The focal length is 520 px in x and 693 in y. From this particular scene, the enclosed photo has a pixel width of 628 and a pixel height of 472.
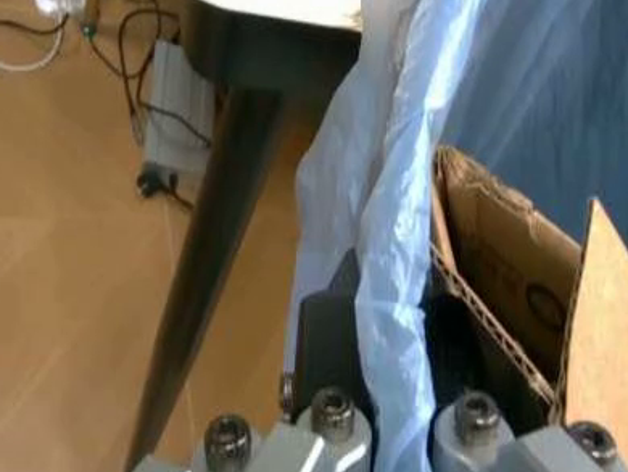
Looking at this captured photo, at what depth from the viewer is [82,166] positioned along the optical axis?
1.020m

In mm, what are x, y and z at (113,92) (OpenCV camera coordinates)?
(-414, -222, 1116)

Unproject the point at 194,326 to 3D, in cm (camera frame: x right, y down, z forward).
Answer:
(-11.3, 6.5, 50.1)

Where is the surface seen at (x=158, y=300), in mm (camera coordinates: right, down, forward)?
(-282, 90, 966)

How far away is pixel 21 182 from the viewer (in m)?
0.962

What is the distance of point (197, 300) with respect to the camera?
1.577ft

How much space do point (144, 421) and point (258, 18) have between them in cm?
48.9

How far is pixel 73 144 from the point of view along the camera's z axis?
1.032m

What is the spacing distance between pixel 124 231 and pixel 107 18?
409 mm

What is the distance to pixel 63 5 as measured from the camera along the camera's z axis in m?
1.128

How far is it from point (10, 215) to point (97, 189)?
0.491 ft

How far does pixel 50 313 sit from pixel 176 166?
0.312 m

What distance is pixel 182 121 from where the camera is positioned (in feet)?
3.568

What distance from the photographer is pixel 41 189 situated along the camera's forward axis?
38.20 inches

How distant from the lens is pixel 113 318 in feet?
3.033

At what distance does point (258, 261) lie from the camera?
1.076 meters
